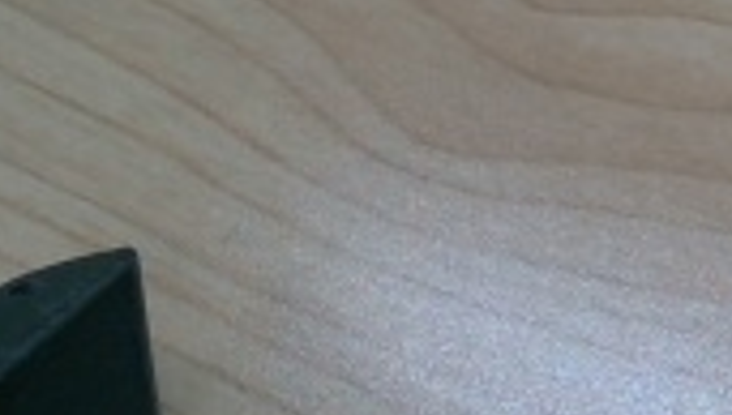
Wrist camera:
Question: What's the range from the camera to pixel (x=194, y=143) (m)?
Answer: Roughly 0.119 m.

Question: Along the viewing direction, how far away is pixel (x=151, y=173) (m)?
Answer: Somewhere near 0.118 m.

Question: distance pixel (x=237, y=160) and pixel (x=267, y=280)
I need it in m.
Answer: Looks like 0.017 m.

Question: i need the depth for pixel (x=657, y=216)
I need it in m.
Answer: Around 0.104 m.

